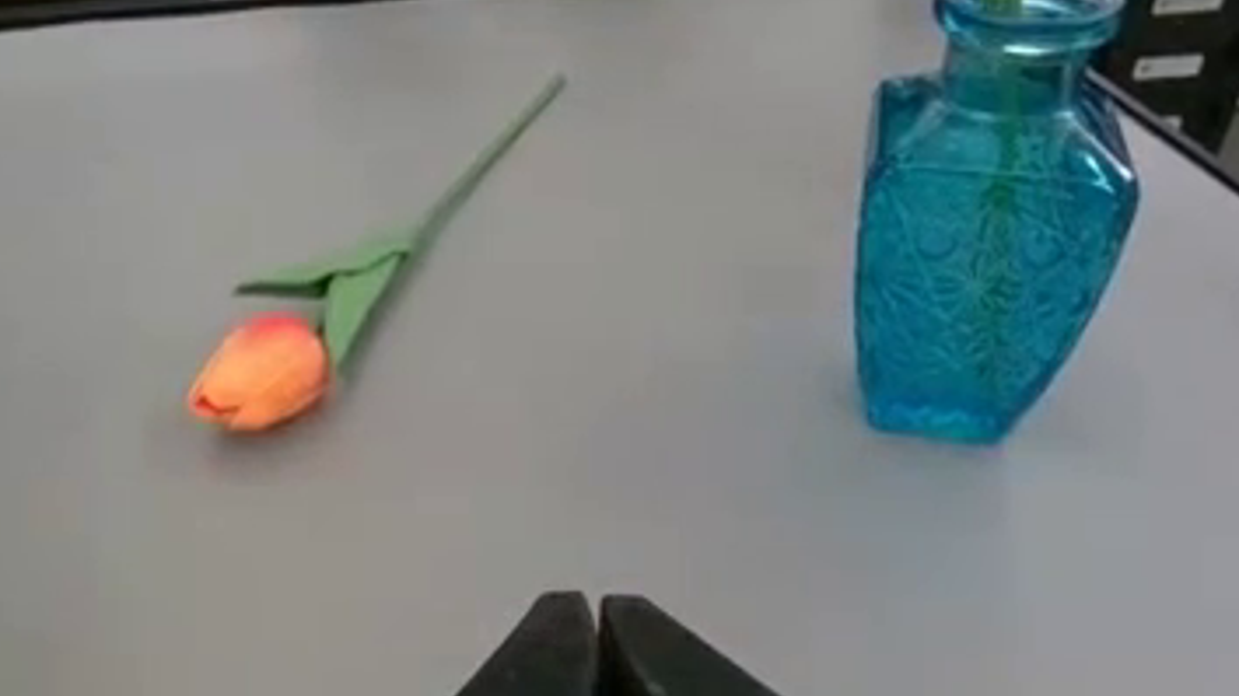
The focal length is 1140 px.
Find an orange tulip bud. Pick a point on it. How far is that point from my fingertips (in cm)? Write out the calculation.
Where the fingertips would meet: pixel (592, 654), depth ≈ 11.0 cm
Orange tulip bud: pixel (260, 379), depth ≈ 34.2 cm
Ahead = object depth - fingertip depth = 34.2 - 11.0 = 23.2 cm
Right of the fingertips ≈ -7.8 cm
Down from the fingertips ≈ -4.2 cm
Distance = √(ahead² + right² + down²) = √(23.2² + (-7.8)² + (-4.2)²) = 24.8 cm
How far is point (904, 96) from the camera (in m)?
0.319
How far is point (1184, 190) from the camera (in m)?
0.472
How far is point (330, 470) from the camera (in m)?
0.354
